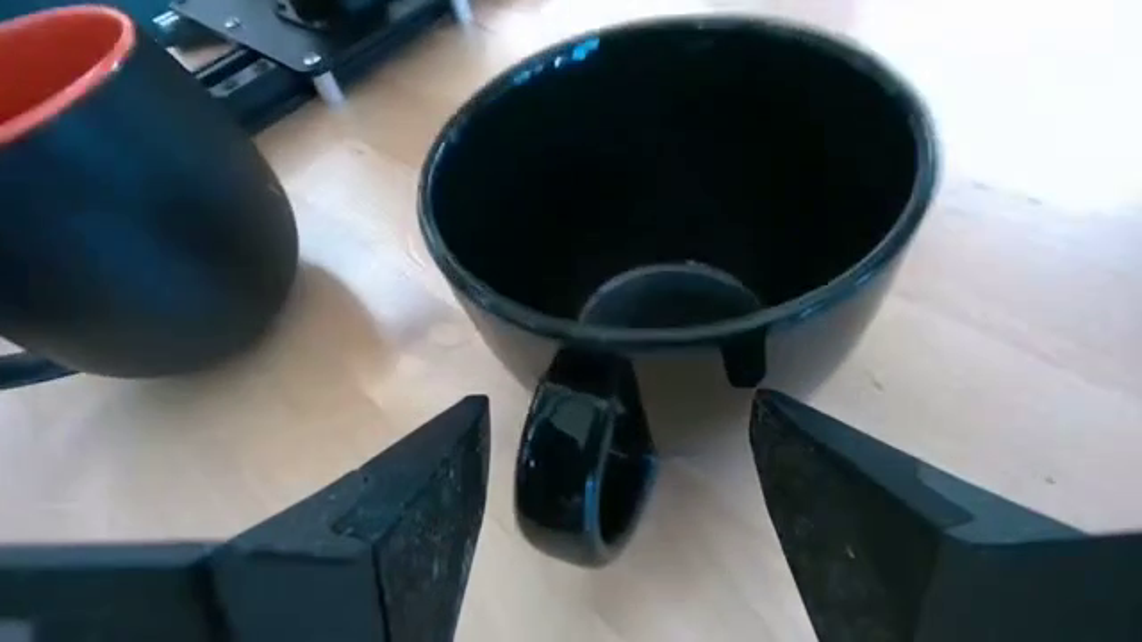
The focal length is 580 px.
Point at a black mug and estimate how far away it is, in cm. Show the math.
Position in the image: (148, 230)
Edge pixels: (148, 40), (148, 375)
Apparent size = 375 - 40 = 335 px
Actual size ≈ 11.1 cm
Distance from the camera = focal length × actual size / apparent size = 580 × 11.1 / 335 = 19.2 cm
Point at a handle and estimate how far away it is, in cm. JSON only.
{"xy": [589, 462], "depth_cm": 10.9}
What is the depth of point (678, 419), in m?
0.129
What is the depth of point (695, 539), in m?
0.163
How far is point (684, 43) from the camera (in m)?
0.160
